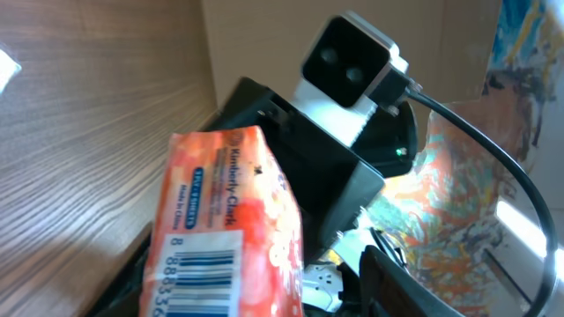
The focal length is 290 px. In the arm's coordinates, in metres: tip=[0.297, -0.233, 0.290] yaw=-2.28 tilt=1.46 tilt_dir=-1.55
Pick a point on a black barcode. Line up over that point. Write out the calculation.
Black barcode: pixel (198, 268)
Spot straight below the gripper: left of the picture
Offset right in the picture ≈ -0.042 m (as if seen from straight overhead; perspective puts the point's pixel right of the landing spot)
Offset up in the picture ≈ 0.001 m
Picture right, in the arm's axes = (cos(yaw), sin(yaw)) = (cos(-2.28), sin(-2.28)) = (-0.651, -0.759)
Picture up, in the arm's axes = (-sin(yaw), cos(yaw)) = (0.759, -0.651)
Move = offset right × picture right + offset up × picture up = -0.042 × (-0.651, -0.759) + 0.001 × (0.759, -0.651) = (0.028, 0.031) m
Target = tip + move = (0.297, -0.233) + (0.028, 0.031) = (0.325, -0.202) m
Length of the move = √(0.028² + 0.031²) = 0.042 m
Lined up before moving (within 0.02 m)? 0.042 ≥ 0.02, so no
